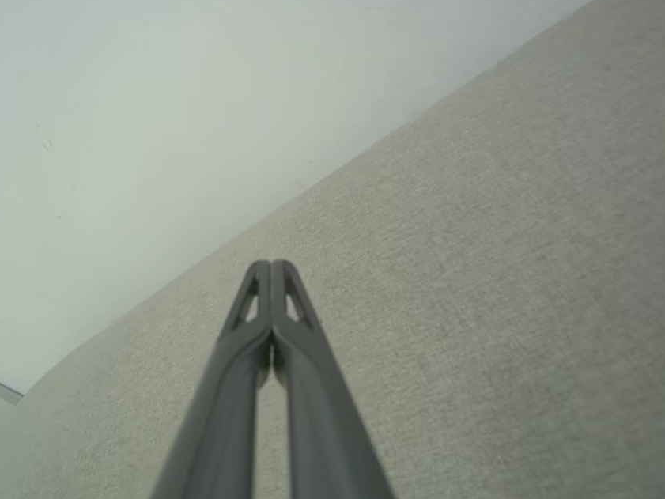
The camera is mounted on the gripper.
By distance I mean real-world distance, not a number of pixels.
What is the distance between the spot at pixel (391, 232) and the spot at pixel (22, 272), measured point to point?
Approx. 0.773 m.
Can you tell if the spot at pixel (282, 180) is more than 0.9 m away from the camera? Yes or no?
No.
In terms of depth, which comes first from the camera: the spot at pixel (391, 232) or the spot at pixel (22, 272)?
The spot at pixel (391, 232).
